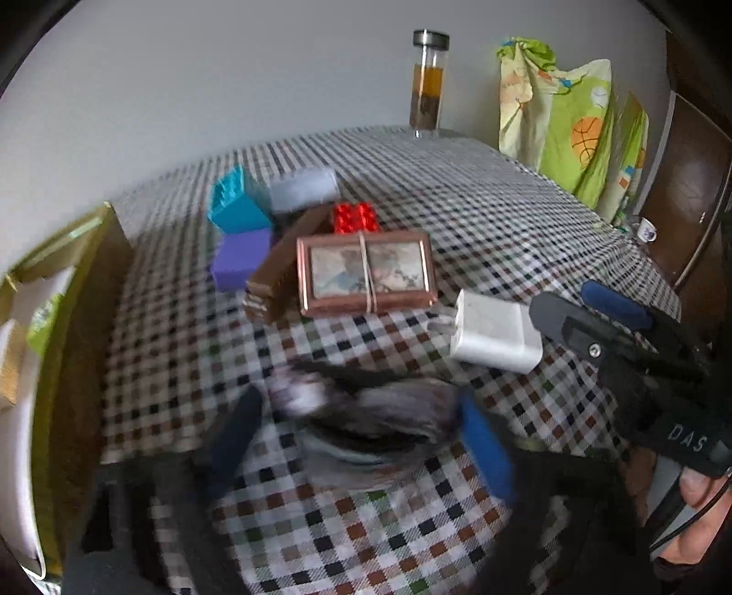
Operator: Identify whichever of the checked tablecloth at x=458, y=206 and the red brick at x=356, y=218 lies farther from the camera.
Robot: checked tablecloth
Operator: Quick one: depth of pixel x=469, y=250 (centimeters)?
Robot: 20.0
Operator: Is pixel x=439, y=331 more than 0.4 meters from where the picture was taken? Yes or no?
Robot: No.
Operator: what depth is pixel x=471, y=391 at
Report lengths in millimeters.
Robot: 100
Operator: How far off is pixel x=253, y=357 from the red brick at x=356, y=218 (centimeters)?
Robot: 11.3
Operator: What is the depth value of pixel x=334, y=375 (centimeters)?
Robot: 10.0
